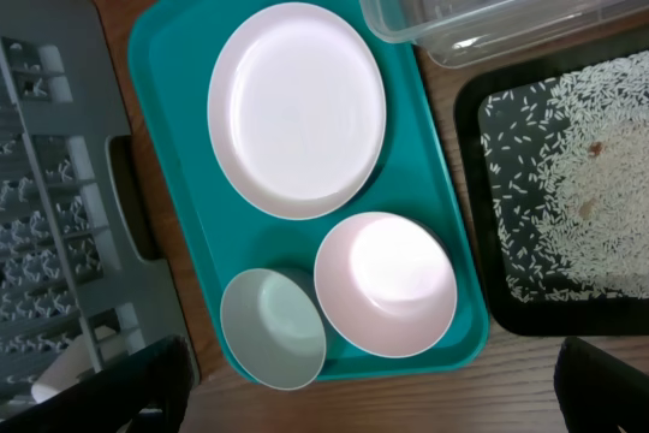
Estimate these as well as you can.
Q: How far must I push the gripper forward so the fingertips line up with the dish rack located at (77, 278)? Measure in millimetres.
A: 255 mm
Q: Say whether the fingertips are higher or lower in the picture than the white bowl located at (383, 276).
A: Lower
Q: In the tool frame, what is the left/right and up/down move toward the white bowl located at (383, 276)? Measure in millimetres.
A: Right 10 mm; down 124 mm
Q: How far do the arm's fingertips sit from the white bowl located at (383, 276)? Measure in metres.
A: 0.256 m
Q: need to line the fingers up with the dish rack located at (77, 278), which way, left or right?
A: Left
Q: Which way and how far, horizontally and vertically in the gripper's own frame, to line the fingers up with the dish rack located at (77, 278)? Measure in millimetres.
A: Left 300 mm; down 150 mm
